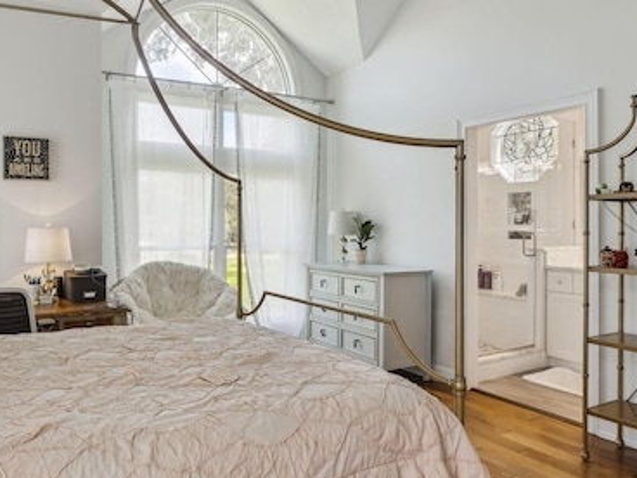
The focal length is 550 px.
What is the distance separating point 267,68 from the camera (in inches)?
222

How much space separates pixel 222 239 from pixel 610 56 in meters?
3.30

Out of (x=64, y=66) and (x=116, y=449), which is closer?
(x=116, y=449)

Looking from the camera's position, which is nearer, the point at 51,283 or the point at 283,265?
the point at 51,283

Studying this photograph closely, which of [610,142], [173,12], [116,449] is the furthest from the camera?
[173,12]

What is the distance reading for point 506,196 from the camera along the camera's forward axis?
5610 mm

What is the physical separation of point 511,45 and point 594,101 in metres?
0.79

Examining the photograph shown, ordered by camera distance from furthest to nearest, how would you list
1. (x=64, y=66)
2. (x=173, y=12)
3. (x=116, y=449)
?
(x=173, y=12)
(x=64, y=66)
(x=116, y=449)

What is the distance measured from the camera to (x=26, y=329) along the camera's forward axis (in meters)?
2.93

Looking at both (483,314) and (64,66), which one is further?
(483,314)

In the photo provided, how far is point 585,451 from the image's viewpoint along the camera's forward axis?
3.16m

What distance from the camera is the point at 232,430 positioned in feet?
4.58

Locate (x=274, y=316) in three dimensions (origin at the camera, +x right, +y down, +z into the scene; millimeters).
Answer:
(-445, 756, 5368)

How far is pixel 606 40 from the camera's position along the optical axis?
349 cm

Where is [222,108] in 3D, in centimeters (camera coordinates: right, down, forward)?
(-92, -123, 514)

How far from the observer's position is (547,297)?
5.37 meters

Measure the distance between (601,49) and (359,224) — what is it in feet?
7.94

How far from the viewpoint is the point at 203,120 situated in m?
5.05

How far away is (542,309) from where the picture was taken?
5.39 metres

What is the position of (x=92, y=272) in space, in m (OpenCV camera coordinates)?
(-1.62, 0.24, 3.80)

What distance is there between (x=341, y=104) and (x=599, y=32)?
8.61 ft

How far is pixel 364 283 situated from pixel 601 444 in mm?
1956

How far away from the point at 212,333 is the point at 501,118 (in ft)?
9.05
